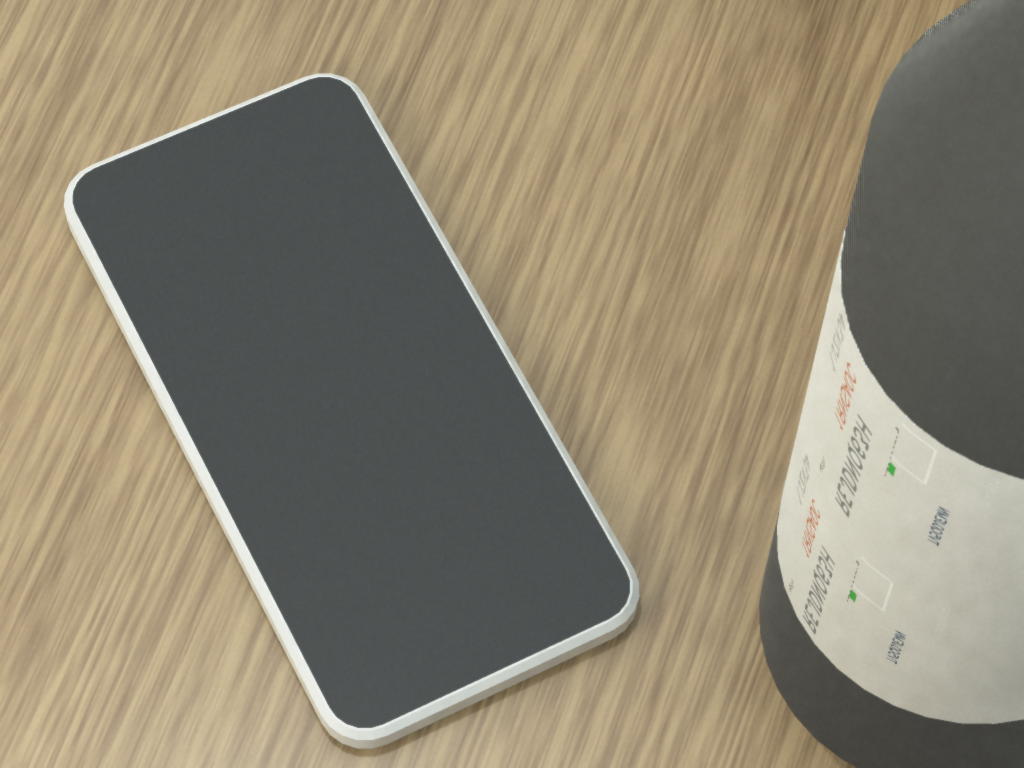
Taking the spot at (836, 443) as the closer one, how much farther is the spot at (216, 266)?
=> Around 13.5 centimetres, I think.
Taking the spot at (992, 183) as the closer one, how much farther is the spot at (362, 605)?
=> Around 18.5 centimetres, I think.
Taking the spot at (850, 373) as the closer one, how much farther is the phone at pixel (350, 410)?
=> Around 14.2 centimetres, I think.
What depth does the camera see the spot at (69, 624) at?
=> Approximately 66.7 centimetres.
Estimate how far from the lens the spot at (380, 599) is.
=> About 66.2 centimetres.
In three-dimensional space, how far apart are the spot at (69, 624) and the phone at pixel (350, 410)?
=> Roughly 7.5 centimetres.
Measure the straight-line distance from the spot at (836, 443) to the spot at (380, 599).
=> About 13.6 centimetres.
How far is the spot at (850, 373) away from the spot at (362, 605)?
=> Approximately 15.8 centimetres.
